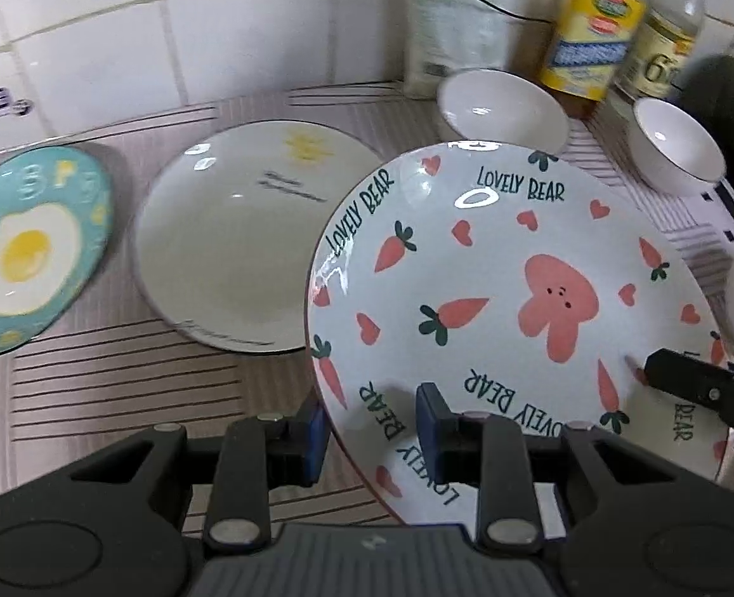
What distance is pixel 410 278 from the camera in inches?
7.27

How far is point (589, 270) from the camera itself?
209 mm

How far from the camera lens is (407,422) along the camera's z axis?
152 mm

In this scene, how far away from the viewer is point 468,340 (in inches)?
7.20

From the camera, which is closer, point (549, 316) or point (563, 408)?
point (563, 408)

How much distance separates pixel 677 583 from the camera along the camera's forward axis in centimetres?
4.3

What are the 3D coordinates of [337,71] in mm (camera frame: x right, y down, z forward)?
(-30, -227, 437)

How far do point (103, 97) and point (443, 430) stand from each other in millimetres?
445

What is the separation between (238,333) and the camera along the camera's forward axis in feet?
0.97

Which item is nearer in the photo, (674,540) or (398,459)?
(674,540)

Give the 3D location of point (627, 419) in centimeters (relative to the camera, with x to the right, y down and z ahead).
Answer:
(11.2, 5.3, 17.7)

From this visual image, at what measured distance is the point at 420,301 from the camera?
18.2 centimetres

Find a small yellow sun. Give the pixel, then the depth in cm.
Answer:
(308,146), 37.0 cm

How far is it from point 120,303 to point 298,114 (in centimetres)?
23.5

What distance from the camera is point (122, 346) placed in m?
0.30

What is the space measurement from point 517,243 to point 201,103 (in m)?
0.35

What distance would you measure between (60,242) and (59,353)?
3.79 inches

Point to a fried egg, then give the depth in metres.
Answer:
(20, 251), 0.321 metres

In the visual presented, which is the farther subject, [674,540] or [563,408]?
[563,408]
